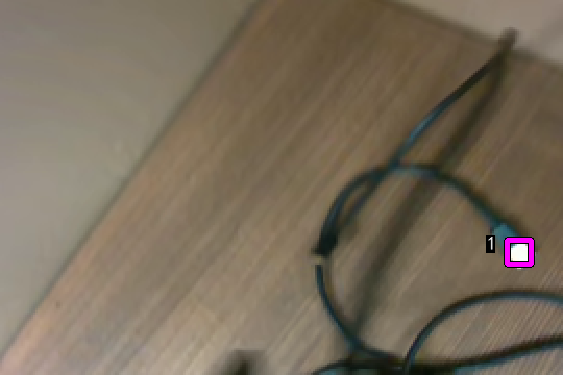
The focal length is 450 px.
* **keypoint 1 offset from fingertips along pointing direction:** 8 inches
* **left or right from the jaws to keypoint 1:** Right
